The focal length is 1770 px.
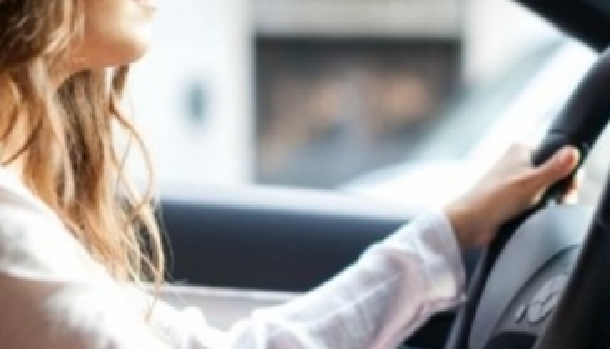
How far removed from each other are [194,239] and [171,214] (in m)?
0.04

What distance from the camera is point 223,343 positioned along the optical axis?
1.57 m

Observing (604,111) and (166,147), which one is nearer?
(604,111)

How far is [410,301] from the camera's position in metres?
1.60

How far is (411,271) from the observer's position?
1.60m

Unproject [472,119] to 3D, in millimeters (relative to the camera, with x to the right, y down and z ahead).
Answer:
(394, -130, 4191)

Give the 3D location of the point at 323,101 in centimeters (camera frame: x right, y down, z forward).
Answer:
(11, -45, 1095)

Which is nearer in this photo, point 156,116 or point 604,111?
point 604,111

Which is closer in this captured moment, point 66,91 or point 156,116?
point 66,91

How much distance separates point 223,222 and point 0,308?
0.99 m

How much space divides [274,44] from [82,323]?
10102 millimetres

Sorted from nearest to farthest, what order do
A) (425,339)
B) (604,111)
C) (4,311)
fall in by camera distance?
(4,311) → (604,111) → (425,339)

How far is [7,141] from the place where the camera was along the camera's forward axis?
4.07 ft

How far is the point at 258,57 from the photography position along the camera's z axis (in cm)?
1093

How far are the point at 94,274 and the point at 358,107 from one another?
9.79 metres

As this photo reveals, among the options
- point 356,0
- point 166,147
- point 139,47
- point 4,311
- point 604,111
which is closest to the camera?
point 4,311

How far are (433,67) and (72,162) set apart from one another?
9.60 m

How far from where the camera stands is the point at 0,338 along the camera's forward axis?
107 centimetres

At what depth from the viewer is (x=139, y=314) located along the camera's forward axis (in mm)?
1133

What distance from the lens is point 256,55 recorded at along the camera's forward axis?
10919 millimetres

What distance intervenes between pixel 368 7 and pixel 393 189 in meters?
8.26

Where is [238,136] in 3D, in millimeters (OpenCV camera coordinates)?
(-386, -221, 10249)

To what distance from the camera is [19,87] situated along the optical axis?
122cm
